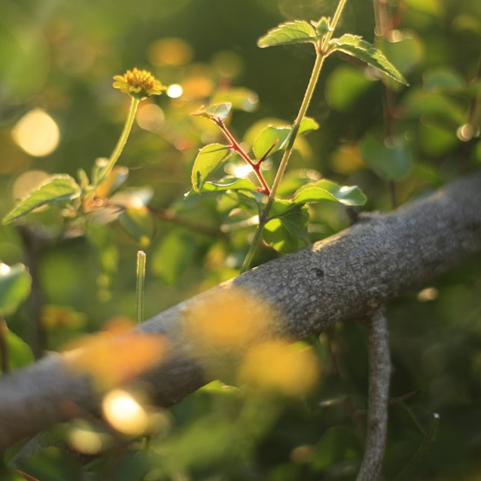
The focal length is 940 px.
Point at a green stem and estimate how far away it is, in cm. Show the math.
Pixel: (120, 141)
Opposite edges: (97, 184), (138, 98)
Size in the image = sqrt((138 - 97)^2 + (184 - 98)^2) = 95 px
Actual size ≈ 3.5 cm
Distance from the camera = focal length * actual size / size in the image = 940 * 3.5 / 95 = 34.6 cm
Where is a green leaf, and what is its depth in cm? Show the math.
Pixel: (46, 196)
Opposite edges: (3, 219), (76, 181)
Size in the image = sqrt((76 - 3)^2 + (219 - 181)^2) = 82 px
Actual size ≈ 3.1 cm
Distance from the camera = focal length * actual size / size in the image = 940 * 3.1 / 82 = 35.5 cm
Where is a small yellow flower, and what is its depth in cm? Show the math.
Pixel: (138, 83)
Opposite edges: (114, 80), (165, 88)
Size in the image = sqrt((165 - 114)^2 + (88 - 80)^2) = 52 px
Actual size ≈ 2.0 cm
Distance from the camera = focal length * actual size / size in the image = 940 * 2.0 / 52 = 36.2 cm
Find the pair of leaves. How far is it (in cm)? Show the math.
Pixel: (333, 44)
Opposite edges: (270, 29), (407, 82)
Size in the image = sqrt((407 - 270)^2 + (82 - 29)^2) = 147 px
Actual size ≈ 4.9 cm
Distance from the camera = focal length * actual size / size in the image = 940 * 4.9 / 147 = 31.3 cm
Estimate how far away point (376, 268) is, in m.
0.330
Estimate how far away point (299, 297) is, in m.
0.312
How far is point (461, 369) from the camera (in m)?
0.459
